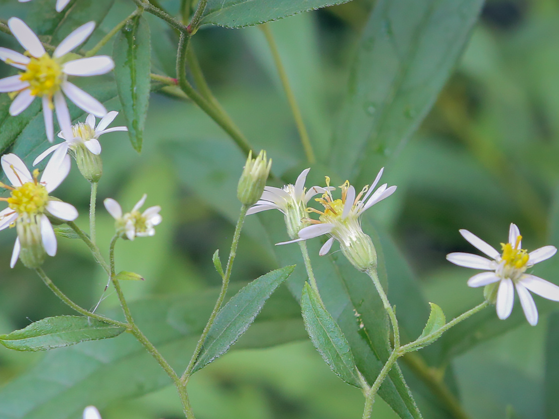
whats closer to the camera pixel column 114, row 374 or the green leaf located at column 133, row 76
=> The green leaf located at column 133, row 76.
What's the camera depth reading for the yellow disc floret located at column 43, row 75?
=> 5.4 inches.
How far does the flower bud located at column 253, row 178 lie from the point of view of this shot?
=> 5.5 inches.
